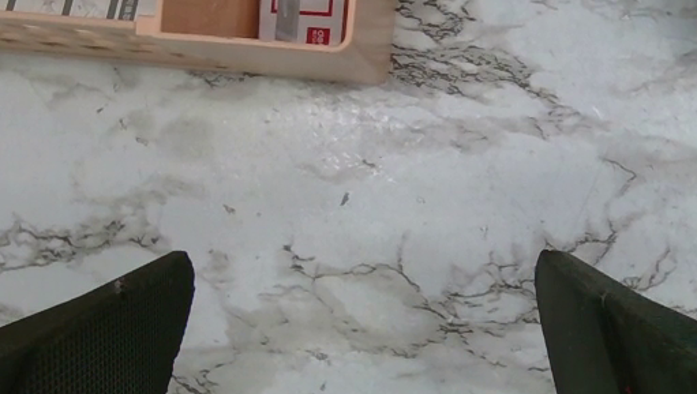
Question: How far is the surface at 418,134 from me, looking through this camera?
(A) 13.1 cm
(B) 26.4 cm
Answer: (B) 26.4 cm

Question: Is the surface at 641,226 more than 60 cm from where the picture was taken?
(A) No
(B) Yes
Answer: (A) No

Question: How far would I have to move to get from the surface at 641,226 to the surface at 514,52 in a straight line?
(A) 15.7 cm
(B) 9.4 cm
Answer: (B) 9.4 cm

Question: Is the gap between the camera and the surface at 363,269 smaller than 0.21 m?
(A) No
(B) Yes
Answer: (A) No

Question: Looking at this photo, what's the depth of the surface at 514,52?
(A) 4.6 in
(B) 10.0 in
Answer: (B) 10.0 in

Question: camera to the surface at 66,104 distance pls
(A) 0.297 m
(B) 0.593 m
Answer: (A) 0.297 m

